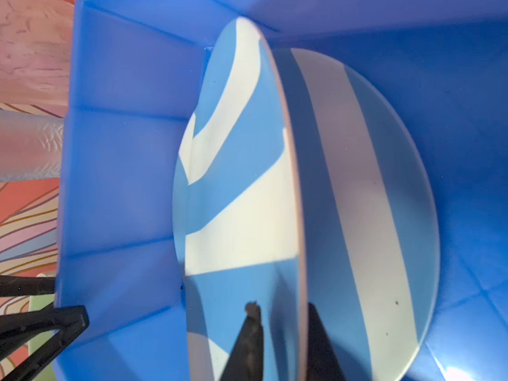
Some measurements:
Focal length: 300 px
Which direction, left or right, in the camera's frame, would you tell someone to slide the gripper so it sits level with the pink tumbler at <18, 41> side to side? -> left
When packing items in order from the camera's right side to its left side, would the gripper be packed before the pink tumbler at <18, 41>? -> yes
